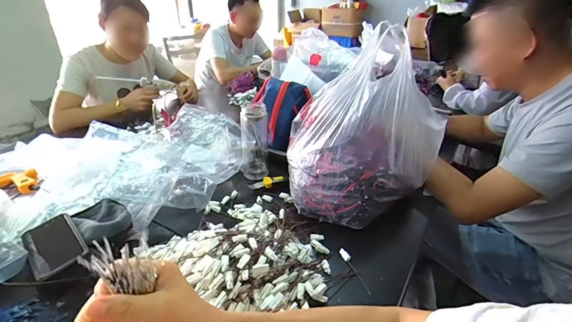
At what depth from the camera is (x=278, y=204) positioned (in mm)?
700

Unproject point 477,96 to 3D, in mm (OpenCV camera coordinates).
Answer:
(755, -255, 1240)

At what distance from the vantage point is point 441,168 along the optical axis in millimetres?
717

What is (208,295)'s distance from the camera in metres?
0.449

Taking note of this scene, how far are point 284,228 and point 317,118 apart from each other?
25.1 centimetres

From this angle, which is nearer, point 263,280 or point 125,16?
point 263,280

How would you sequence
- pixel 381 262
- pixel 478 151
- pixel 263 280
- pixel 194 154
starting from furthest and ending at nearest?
1. pixel 478 151
2. pixel 194 154
3. pixel 381 262
4. pixel 263 280

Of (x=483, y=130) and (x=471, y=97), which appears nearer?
(x=483, y=130)

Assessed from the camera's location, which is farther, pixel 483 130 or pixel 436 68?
pixel 436 68

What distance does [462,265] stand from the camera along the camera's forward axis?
2.818 ft

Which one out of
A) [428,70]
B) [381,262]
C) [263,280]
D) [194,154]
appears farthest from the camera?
[428,70]

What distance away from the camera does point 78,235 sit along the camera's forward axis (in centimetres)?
54.6

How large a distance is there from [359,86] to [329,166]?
0.173 meters

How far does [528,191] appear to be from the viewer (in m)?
0.642

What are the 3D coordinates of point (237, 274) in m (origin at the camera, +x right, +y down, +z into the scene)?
(-0.073, 0.172, 0.476)

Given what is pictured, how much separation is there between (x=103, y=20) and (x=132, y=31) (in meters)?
0.137

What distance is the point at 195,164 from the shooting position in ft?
2.544

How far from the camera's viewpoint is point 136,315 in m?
0.250

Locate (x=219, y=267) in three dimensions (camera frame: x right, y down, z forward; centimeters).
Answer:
(-9.7, 15.5, 45.9)

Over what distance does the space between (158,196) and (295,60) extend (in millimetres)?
627

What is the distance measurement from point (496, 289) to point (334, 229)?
533mm

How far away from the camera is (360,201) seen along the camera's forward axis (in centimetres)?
60.5

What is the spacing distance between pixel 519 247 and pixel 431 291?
0.384 m
